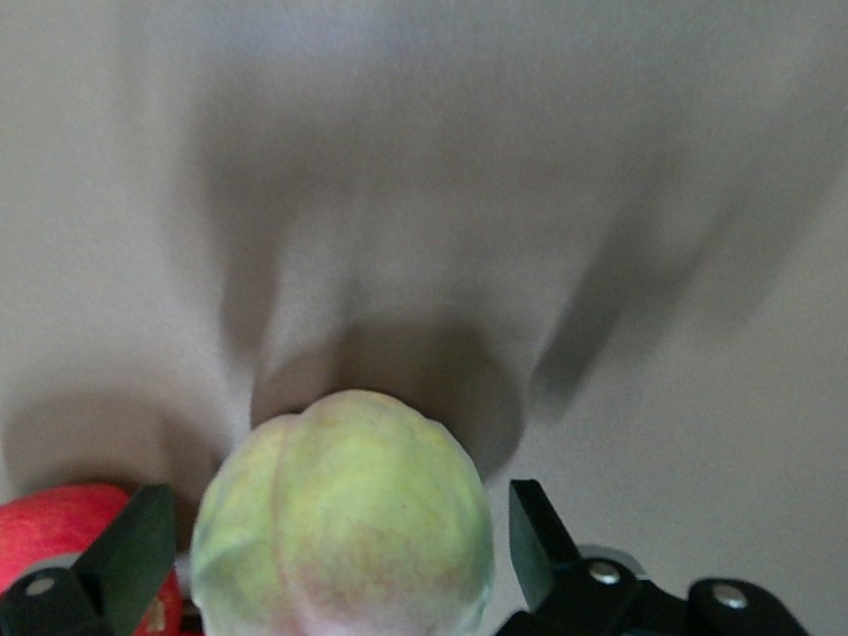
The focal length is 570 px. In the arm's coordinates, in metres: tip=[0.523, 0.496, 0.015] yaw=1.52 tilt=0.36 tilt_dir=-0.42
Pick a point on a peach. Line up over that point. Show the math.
Peach: at (340, 520)
Spot straight below the gripper: (351, 457)
Error right in the picture ≈ 0.007 m
Error up in the picture ≈ 0.022 m (as if seen from straight overhead; perspective puts the point's pixel below the landing spot)
Picture right, in the arm's axes = (cos(yaw), sin(yaw)) = (cos(1.52), sin(1.52)) = (0.051, 0.999)
Picture up, in the arm's axes = (-sin(yaw), cos(yaw)) = (-0.999, 0.051)
Move = error right · picture right + error up · picture up = 0.007 · (0.051, 0.999) + 0.022 · (-0.999, 0.051) = (-0.022, 0.008) m
Target = tip + move = (0.523, 0.496) + (-0.022, 0.008) = (0.501, 0.504) m
Distance to move = √((-0.022)² + 0.008²) = 0.023 m
Lined up already (within 0.02 m)? 0.023 ≥ 0.02, so no
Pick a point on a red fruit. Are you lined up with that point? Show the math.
Red fruit: at (9, 555)
Spot straight below the gripper: (351, 457)
Error right in the picture ≈ -0.083 m
Error up in the picture ≈ -0.003 m
Picture right, in the arm's axes = (cos(yaw), sin(yaw)) = (cos(1.52), sin(1.52)) = (0.051, 0.999)
Picture up, in the arm's axes = (-sin(yaw), cos(yaw)) = (-0.999, 0.051)
Move = error right · picture right + error up · picture up = -0.083 · (0.051, 0.999) + (-0.003) · (-0.999, 0.051) = (-0.001, -0.083) m
Target = tip + move = (0.523, 0.496) + (-0.001, -0.083) = (0.522, 0.413) m
Distance to move = √((-0.001)² + (-0.083)²) = 0.083 m
Lined up (within 0.02 m)? 0.083 ≥ 0.02, so no
